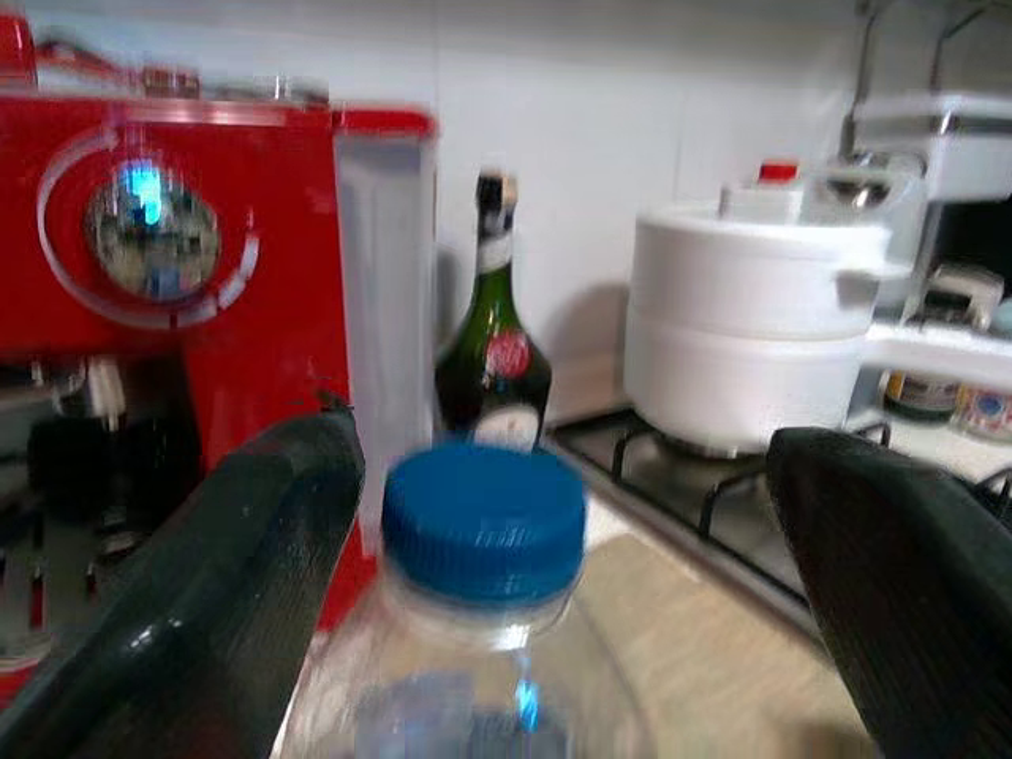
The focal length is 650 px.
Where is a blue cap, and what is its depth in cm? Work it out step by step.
Location: (483, 522)
Edges: (382, 515), (582, 535)
Span in pixels = √((582 - 382)² + (535 - 515)²) = 201 px
True span ≈ 2.8 cm
Depth = focal length × true span / span in pixels = 650 × 2.8 / 201 = 9.1 cm
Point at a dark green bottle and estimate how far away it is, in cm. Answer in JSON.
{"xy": [494, 375], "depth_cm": 47.3}
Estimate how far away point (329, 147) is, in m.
0.250
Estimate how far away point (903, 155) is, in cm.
72.9
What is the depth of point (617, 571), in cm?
42.0
